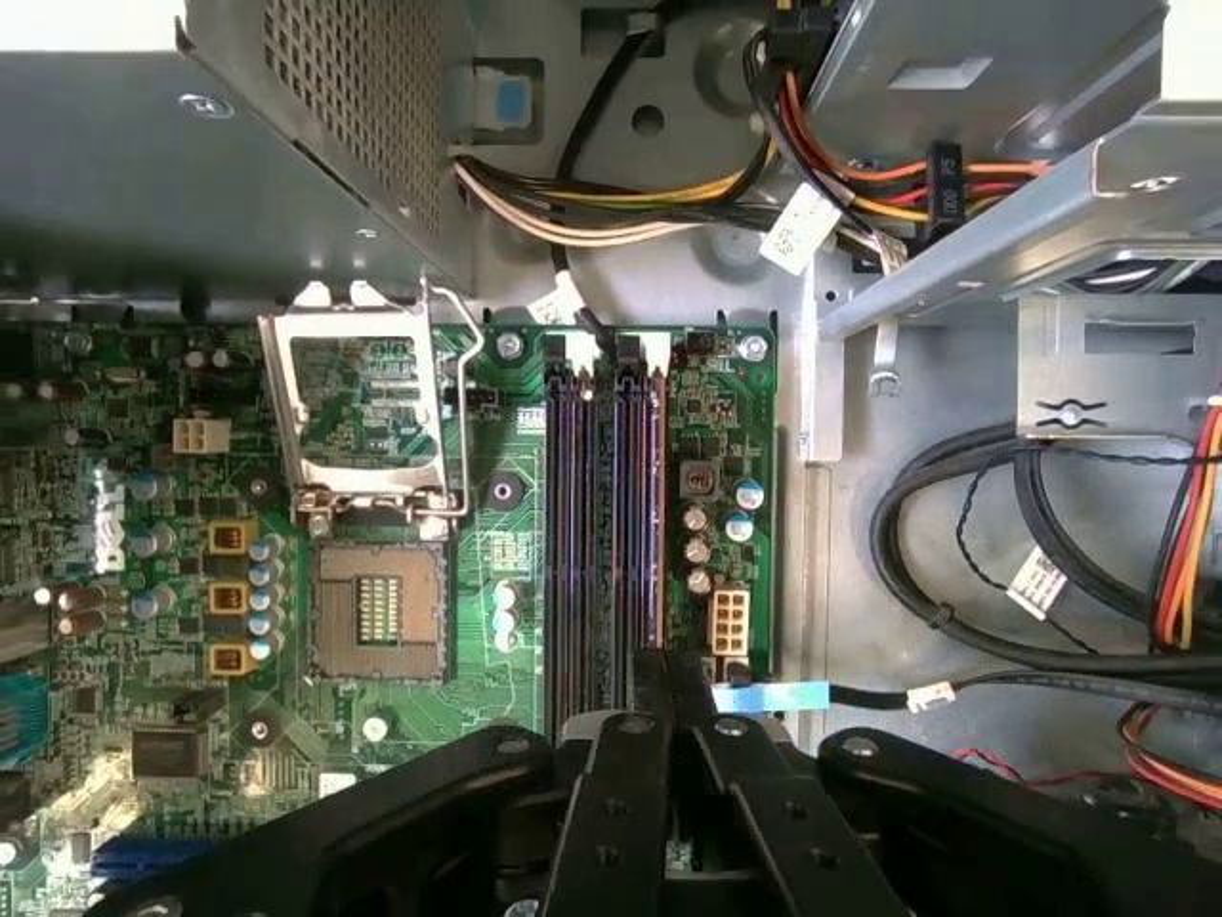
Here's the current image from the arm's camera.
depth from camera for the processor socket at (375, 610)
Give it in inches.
approx. 9.0 in
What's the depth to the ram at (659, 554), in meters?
approx. 0.216 m
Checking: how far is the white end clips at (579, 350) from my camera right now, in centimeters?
approx. 20.9 cm
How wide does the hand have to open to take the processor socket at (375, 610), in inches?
approx. 1.6 in
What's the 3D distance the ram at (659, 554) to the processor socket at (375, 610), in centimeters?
approx. 8.9 cm
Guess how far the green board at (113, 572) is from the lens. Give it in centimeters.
approx. 23.1 cm
